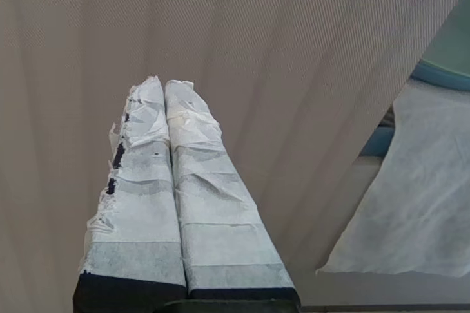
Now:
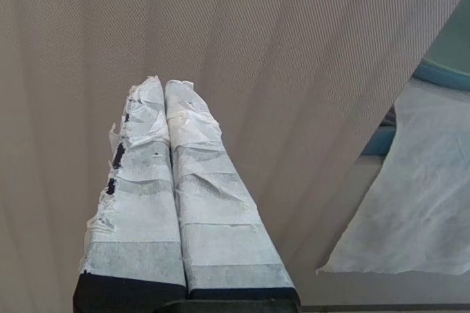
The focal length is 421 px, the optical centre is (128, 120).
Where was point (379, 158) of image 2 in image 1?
[378, 158]
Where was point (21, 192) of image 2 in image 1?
[21, 192]
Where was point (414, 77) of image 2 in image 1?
[412, 77]
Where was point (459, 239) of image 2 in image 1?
[458, 239]
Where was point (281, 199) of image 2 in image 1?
[280, 200]
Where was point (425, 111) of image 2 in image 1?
[424, 111]
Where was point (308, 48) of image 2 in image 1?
[307, 48]
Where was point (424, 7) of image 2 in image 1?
[422, 7]
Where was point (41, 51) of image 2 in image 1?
[41, 51]
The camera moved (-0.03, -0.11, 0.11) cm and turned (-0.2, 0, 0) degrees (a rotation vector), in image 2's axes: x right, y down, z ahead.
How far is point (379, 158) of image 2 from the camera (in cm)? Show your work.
Match in image 1: (378, 158)
Lens distortion: small
Corrected for the turn = (378, 158) rotated by (0.2, 0, 0) degrees = (378, 157)
Shift in x = 378 - 379 = -1 px, too small to triangulate
Estimated depth ≈ 44.7 cm
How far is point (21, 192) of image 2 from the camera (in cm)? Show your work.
Match in image 1: (21, 192)
Lens distortion: small
Corrected for the turn = (21, 192) rotated by (0.2, 0, 0) degrees = (21, 190)
Shift in y = 190 - 192 = -2 px, too small to triangulate
Estimated depth ≈ 42.6 cm
